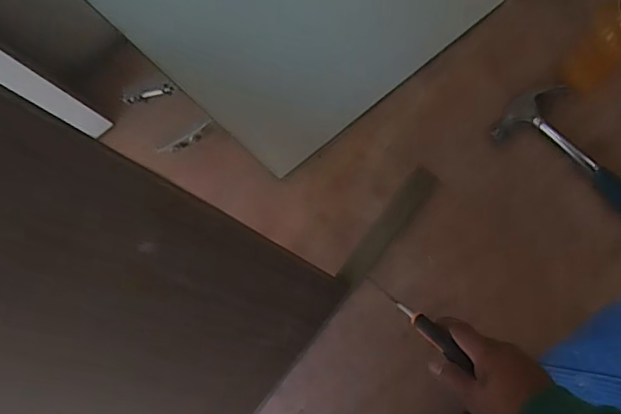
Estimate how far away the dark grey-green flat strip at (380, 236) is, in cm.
61.0
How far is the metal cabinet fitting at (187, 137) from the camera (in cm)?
52.6
